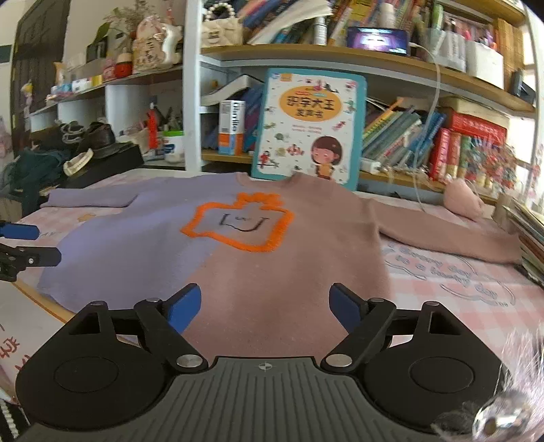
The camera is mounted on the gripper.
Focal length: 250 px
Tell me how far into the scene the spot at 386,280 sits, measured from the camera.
around 23 centimetres
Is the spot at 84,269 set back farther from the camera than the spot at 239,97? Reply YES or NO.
NO
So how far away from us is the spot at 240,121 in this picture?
around 62 centimetres
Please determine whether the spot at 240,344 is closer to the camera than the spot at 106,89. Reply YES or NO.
YES
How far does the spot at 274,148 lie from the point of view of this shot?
around 57 centimetres
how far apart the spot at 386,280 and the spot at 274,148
around 43 centimetres
